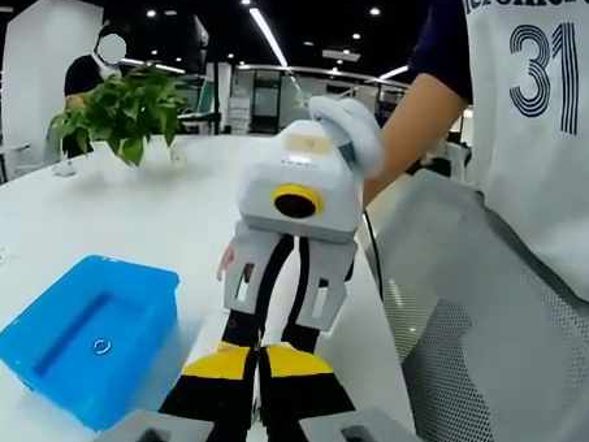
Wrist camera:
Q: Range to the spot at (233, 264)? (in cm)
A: 18.3
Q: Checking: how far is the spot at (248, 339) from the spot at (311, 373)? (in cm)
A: 8.7
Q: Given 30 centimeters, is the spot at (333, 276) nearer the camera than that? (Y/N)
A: Y
